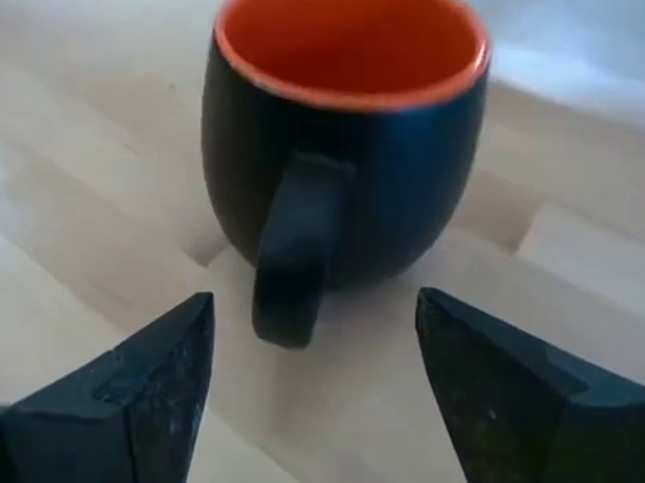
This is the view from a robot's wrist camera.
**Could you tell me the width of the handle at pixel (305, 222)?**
About 2 centimetres.

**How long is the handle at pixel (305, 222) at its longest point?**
It's about 5 centimetres long.

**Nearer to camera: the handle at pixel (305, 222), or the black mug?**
Looks like the handle.

